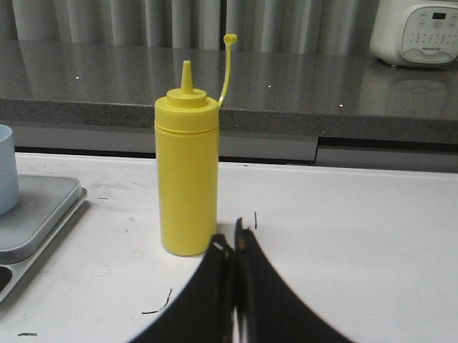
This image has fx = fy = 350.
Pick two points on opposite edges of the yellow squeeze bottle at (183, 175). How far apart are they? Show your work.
Actual span: about 18.4 cm
Edge pixels: (177, 255), (192, 82)
Span in the image = sqrt((192 - 177)^2 + (255 - 82)^2) = 174 px
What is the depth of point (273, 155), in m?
0.599
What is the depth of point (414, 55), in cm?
86.1
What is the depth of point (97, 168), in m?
0.566
